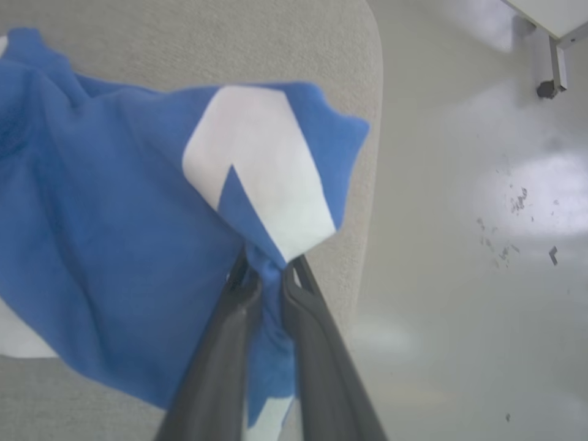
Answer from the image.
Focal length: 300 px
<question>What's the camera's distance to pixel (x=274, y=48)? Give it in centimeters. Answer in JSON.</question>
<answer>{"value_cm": 24.8}</answer>
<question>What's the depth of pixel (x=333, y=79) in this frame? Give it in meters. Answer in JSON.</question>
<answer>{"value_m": 0.276}</answer>
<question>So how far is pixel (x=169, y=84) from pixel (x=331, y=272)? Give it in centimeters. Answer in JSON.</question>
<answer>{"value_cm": 18.4}</answer>
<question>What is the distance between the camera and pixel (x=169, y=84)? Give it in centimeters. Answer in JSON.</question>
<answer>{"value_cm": 20.1}</answer>
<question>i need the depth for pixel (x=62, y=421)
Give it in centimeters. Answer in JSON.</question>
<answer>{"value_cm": 15.8}</answer>
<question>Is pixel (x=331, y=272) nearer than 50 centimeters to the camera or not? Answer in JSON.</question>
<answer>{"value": true}</answer>
